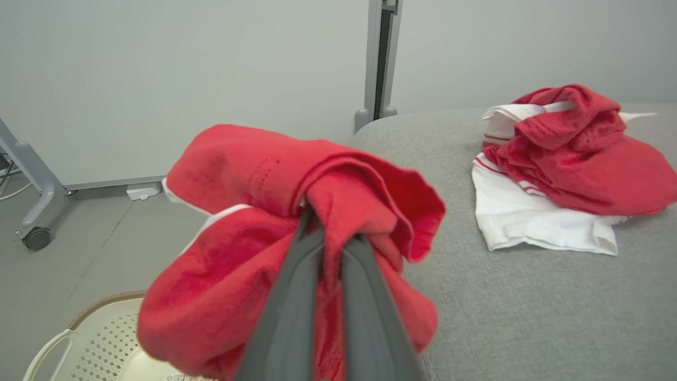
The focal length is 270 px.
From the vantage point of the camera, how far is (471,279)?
22.6 cm

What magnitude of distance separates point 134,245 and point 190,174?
776 millimetres

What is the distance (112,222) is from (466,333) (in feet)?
3.07

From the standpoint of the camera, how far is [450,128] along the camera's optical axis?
411mm

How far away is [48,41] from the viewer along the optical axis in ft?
1.72

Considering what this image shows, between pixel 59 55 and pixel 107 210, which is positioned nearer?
pixel 59 55

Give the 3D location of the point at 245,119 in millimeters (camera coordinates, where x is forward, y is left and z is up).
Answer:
(710, 250, 190)

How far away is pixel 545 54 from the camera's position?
2.248 feet

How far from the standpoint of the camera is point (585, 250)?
23.0 centimetres

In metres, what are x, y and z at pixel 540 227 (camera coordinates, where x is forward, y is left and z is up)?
(0.233, -0.176, -0.032)

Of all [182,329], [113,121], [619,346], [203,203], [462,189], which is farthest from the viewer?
[113,121]

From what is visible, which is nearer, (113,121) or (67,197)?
(113,121)

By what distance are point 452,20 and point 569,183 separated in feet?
1.75

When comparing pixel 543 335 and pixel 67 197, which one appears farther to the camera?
pixel 67 197

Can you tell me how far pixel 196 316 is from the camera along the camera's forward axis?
0.08 meters

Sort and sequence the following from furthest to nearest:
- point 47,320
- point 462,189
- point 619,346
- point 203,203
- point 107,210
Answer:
1. point 107,210
2. point 47,320
3. point 462,189
4. point 619,346
5. point 203,203

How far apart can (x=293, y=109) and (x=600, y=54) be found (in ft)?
2.78

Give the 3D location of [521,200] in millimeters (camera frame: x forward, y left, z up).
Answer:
(274, -186, -10)

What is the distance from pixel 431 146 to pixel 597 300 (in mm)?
237

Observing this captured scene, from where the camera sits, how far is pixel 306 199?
0.08 metres

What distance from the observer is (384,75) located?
26.94 inches

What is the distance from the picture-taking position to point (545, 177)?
27.1cm

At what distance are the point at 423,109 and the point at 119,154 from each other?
2.853 feet
